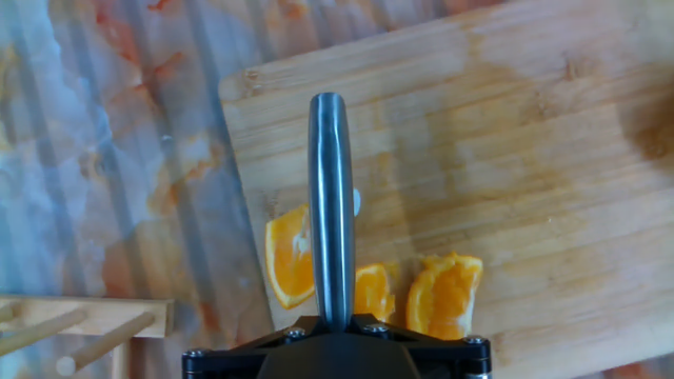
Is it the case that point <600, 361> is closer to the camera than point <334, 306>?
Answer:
No
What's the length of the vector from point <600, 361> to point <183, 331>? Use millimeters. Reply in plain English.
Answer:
Around 276 mm, point to point.
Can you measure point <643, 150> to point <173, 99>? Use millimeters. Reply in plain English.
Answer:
My estimate is 316 mm.
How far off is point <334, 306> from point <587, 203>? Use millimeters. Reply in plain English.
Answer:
Roughly 231 mm.
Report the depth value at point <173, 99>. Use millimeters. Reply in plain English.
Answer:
Point <173, 99> sits about 327 mm away.
